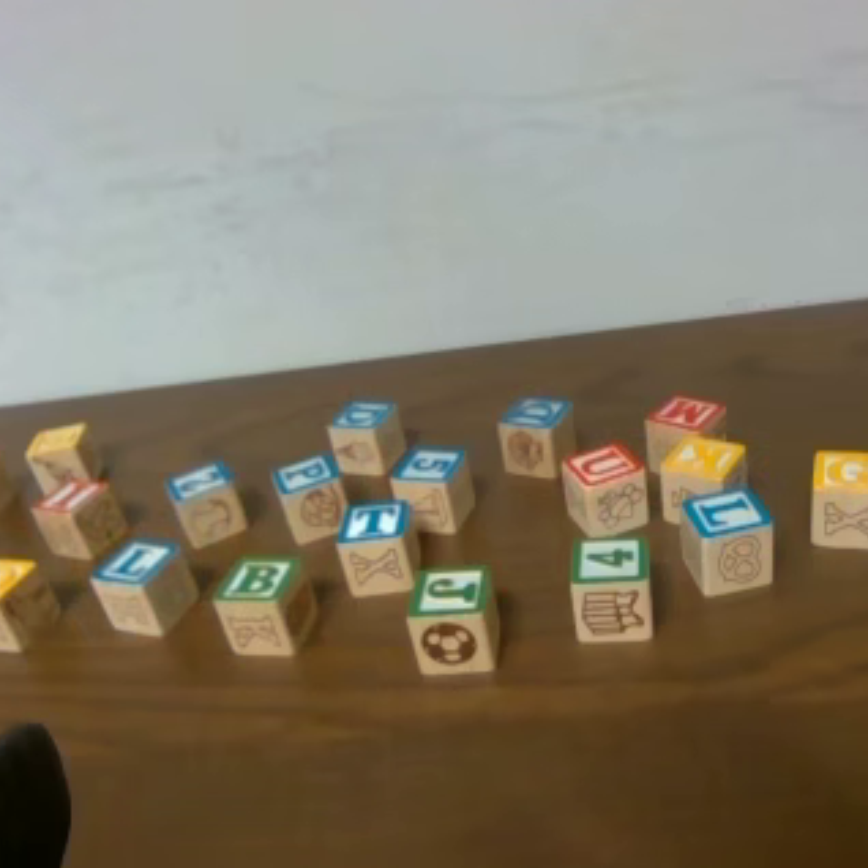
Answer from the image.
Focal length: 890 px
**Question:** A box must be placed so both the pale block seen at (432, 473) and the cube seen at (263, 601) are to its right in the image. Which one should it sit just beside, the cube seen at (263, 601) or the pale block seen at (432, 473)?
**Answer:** The cube

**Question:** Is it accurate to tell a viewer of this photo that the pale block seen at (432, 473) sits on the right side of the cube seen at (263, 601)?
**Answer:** Yes

